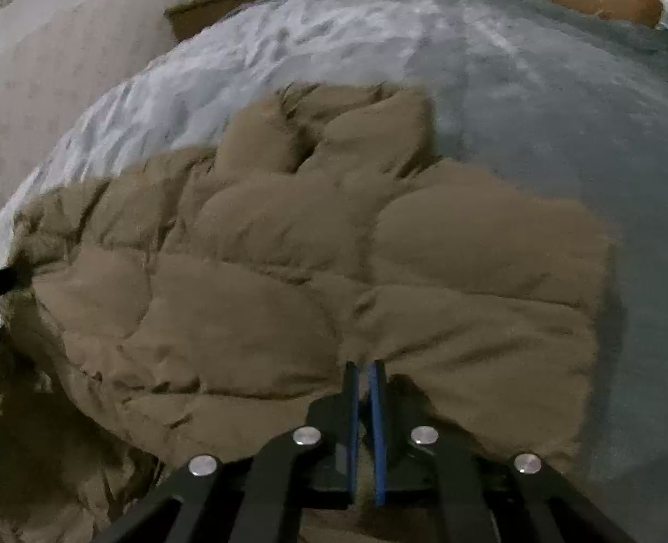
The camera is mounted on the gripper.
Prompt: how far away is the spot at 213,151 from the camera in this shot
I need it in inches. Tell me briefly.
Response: It's about 11.6 in away.

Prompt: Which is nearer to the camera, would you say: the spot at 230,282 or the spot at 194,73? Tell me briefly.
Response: The spot at 230,282 is closer.

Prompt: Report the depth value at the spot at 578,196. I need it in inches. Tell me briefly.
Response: About 9.9 in.

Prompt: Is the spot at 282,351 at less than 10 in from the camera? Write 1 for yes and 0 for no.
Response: 1

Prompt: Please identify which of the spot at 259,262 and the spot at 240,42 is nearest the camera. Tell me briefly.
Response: The spot at 259,262, it seems.

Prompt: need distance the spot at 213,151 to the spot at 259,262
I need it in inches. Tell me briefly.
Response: That's roughly 7.2 in.

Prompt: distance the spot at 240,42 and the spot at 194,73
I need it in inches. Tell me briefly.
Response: About 8.7 in, straight-line.

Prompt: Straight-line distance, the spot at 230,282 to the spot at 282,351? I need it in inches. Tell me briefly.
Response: Best guess: 1.8 in.

